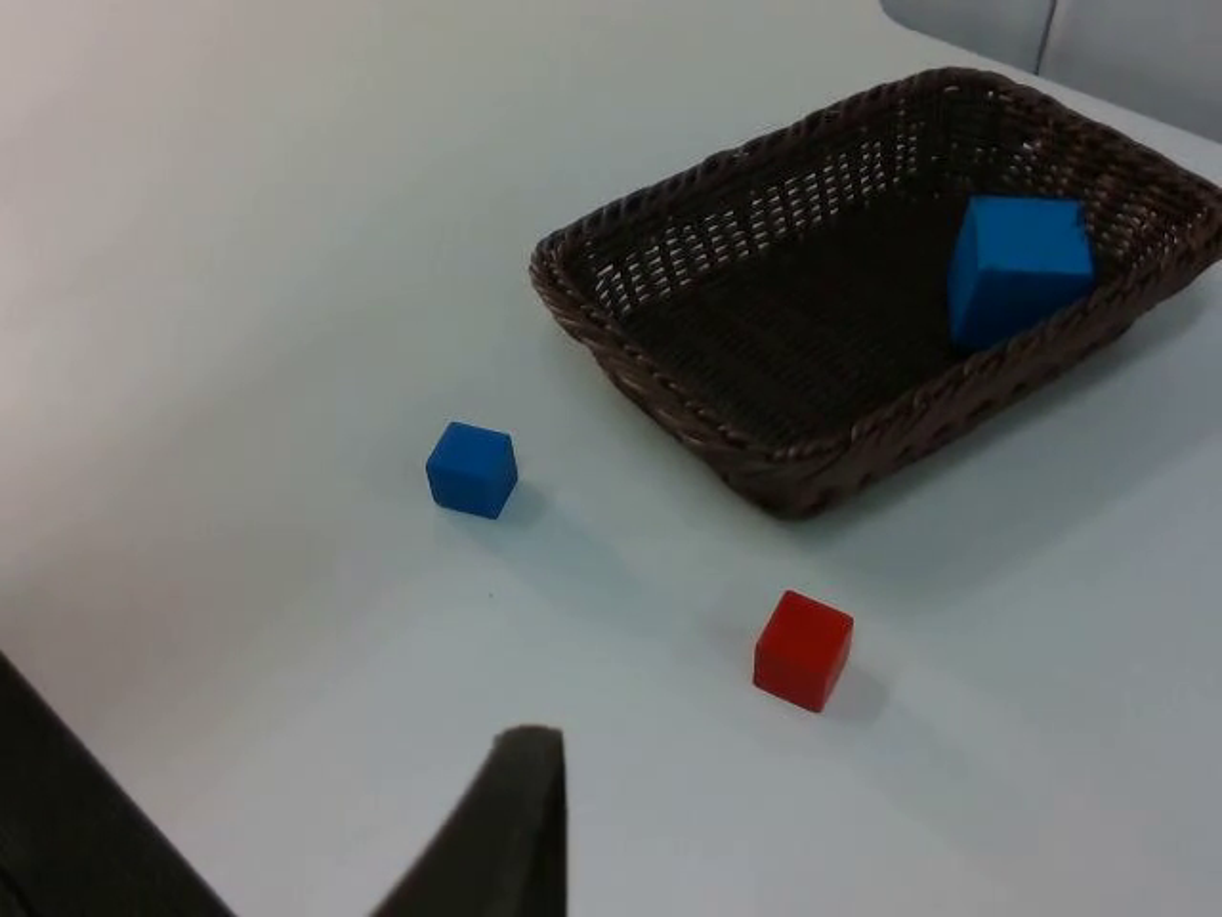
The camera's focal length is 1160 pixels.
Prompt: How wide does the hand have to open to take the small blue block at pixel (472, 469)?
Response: 4.1 cm

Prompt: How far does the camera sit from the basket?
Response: 58.8 cm

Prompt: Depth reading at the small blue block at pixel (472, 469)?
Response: 49.4 cm

